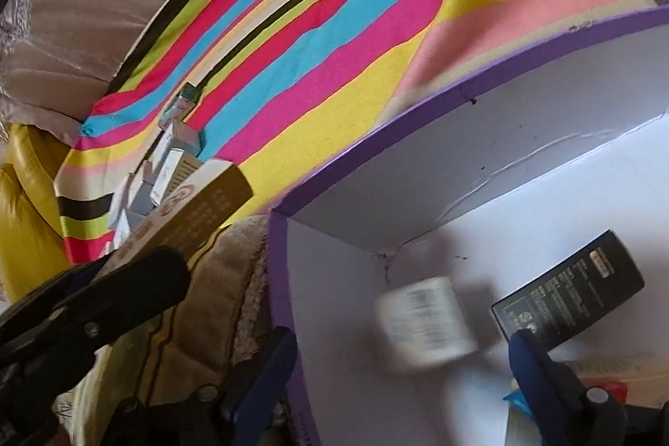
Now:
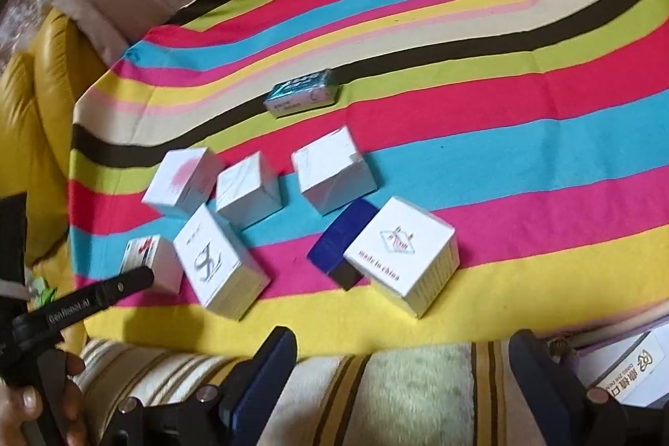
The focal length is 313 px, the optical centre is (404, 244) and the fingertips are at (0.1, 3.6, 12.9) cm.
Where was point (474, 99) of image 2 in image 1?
[270, 48]
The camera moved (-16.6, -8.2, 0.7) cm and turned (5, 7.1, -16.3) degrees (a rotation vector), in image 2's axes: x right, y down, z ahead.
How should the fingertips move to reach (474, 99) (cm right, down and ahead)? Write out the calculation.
Same point in image 1: (270, 48)
Lens distortion: too large to triangulate
Depth by eye: about 23.4 cm
Right of the camera: about 5.9 cm
Down from the camera: about -12.0 cm
From the fingertips = (right, down, depth) - fingertips = (5.9, -12.0, 23.4) - (0.1, 3.6, 12.9) = (5.8, -15.6, 10.5) cm
Between the fingers? no
